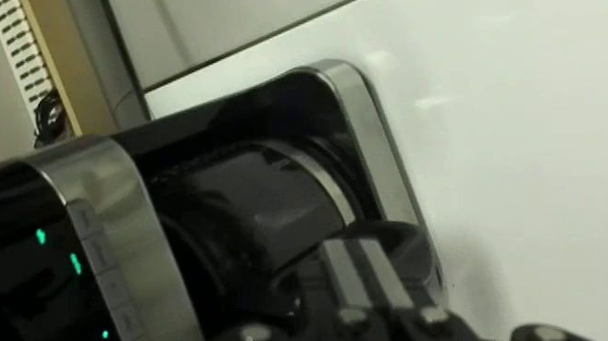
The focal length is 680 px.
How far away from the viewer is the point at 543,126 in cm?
44.7

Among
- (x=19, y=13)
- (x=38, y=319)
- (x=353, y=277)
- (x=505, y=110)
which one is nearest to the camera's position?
(x=353, y=277)

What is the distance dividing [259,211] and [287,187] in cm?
3.3

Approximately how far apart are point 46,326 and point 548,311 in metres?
0.340

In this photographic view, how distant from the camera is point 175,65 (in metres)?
0.738

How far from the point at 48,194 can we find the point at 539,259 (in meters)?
0.326

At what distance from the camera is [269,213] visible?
0.408m

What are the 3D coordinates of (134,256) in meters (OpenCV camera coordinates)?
(-0.078, 0.039, 0.303)

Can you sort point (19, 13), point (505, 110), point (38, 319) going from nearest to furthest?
point (38, 319) → point (505, 110) → point (19, 13)

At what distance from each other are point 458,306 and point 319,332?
1.321ft

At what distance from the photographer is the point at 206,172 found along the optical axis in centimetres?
41.6

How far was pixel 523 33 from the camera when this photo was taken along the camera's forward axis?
44.4 cm

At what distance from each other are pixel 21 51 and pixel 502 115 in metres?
0.496

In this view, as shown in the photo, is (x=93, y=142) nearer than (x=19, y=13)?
Yes

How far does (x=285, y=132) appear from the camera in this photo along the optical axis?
0.496m

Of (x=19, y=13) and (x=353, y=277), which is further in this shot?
(x=19, y=13)

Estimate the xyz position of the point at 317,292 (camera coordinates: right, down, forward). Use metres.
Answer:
(0.003, 0.028, 0.157)

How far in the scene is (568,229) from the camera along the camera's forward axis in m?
0.452

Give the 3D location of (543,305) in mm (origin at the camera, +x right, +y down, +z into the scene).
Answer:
(160, 92, 473)

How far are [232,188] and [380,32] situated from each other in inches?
6.87

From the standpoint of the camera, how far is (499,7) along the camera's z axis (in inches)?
17.78

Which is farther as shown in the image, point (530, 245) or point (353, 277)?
point (530, 245)

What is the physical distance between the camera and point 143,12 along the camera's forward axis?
29.59 inches
